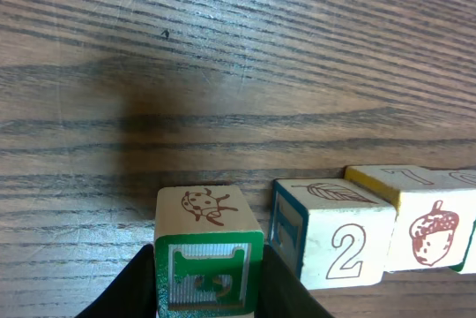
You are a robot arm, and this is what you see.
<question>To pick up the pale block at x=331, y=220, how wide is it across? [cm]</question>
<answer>4.2 centimeters</answer>
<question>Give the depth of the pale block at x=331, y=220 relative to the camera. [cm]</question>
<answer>8.8 centimeters</answer>
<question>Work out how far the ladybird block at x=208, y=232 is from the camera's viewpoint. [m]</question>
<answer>0.077 meters</answer>
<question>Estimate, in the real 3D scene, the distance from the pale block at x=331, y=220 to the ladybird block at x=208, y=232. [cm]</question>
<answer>4.0 centimeters</answer>
